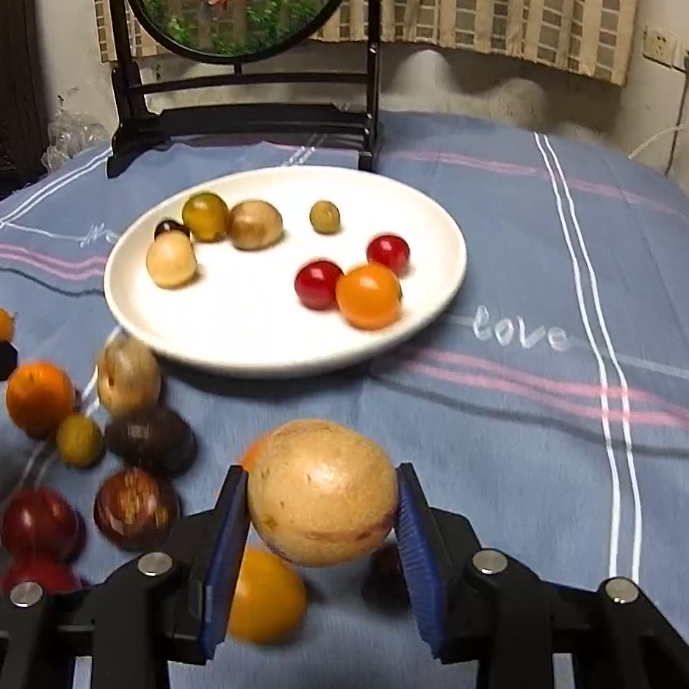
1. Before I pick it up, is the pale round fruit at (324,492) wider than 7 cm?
no
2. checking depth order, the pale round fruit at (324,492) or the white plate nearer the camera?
the pale round fruit
